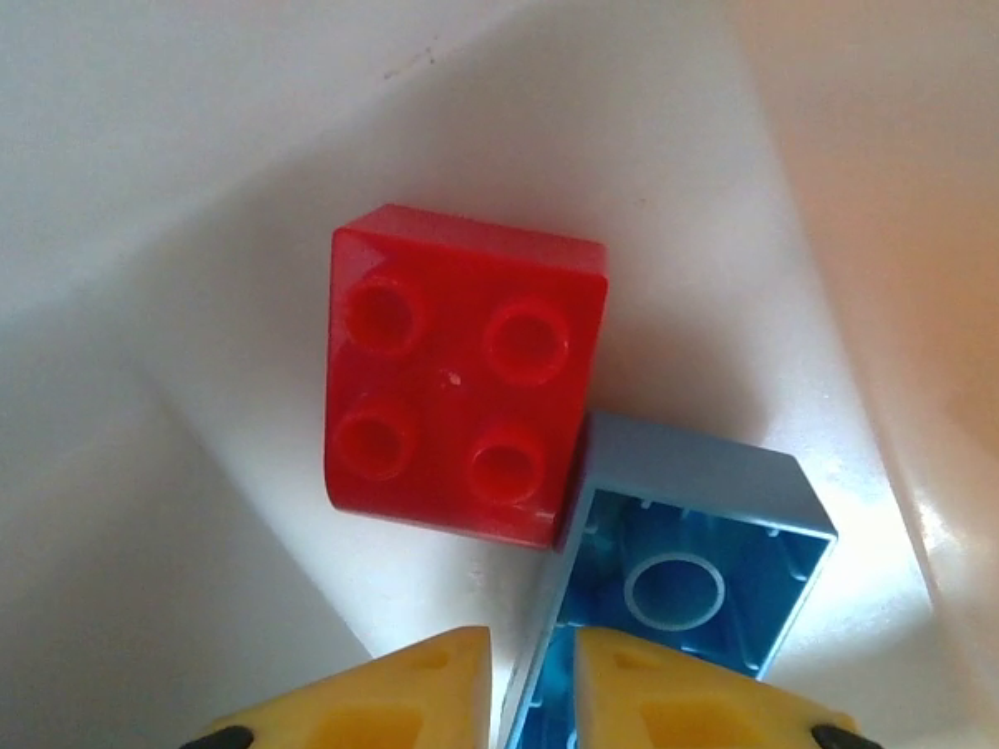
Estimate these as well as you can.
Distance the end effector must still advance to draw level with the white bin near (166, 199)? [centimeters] ~2.8cm
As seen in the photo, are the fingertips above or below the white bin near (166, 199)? below
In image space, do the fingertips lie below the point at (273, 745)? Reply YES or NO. NO
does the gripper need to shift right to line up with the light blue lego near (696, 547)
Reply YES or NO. YES
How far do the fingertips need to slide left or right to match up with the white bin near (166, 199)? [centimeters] 5.3cm to the left
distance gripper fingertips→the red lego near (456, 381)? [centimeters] ~4.2cm
